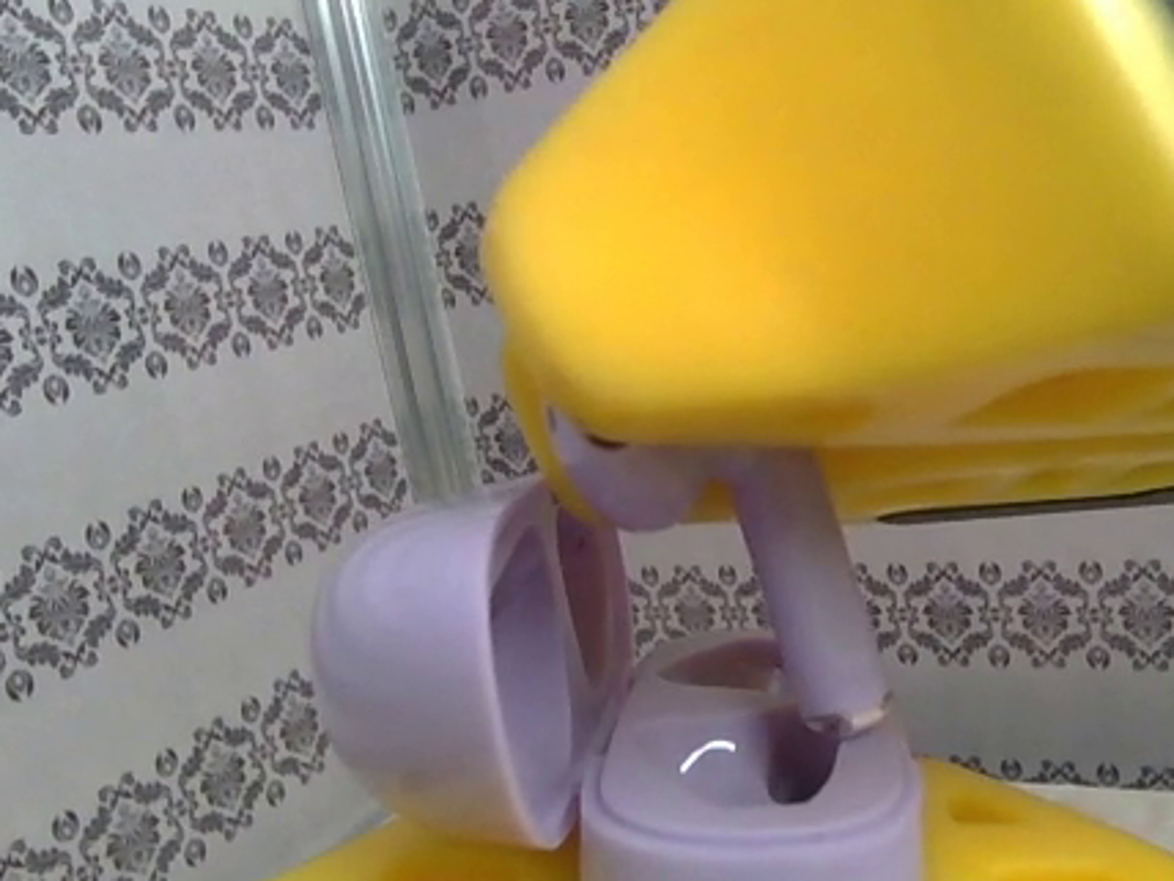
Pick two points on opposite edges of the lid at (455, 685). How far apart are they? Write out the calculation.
Actual size ≈ 2.3 cm
Opposite edges: (404, 817), (537, 480)
Size in pixels = √((537 - 404)² + (817 - 480)²) = 362 px
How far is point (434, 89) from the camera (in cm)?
72.5
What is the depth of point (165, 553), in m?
0.60
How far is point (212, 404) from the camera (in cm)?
63.1
